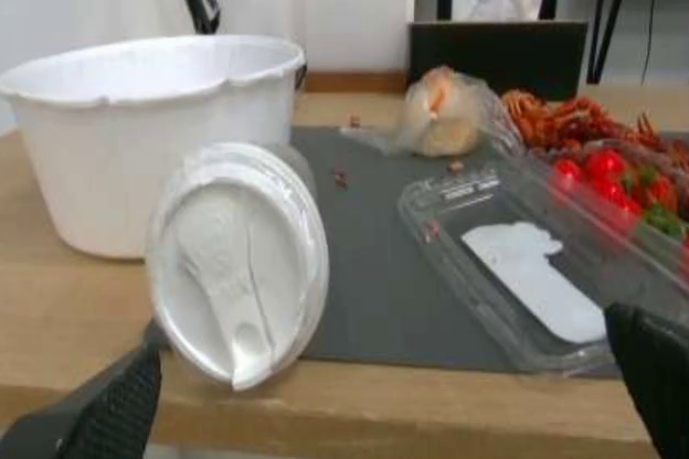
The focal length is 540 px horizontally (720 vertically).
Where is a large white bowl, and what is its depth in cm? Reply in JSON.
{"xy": [112, 116], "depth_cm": 32.9}
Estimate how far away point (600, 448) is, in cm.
23.7
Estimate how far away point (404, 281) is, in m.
0.35
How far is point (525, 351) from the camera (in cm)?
27.2
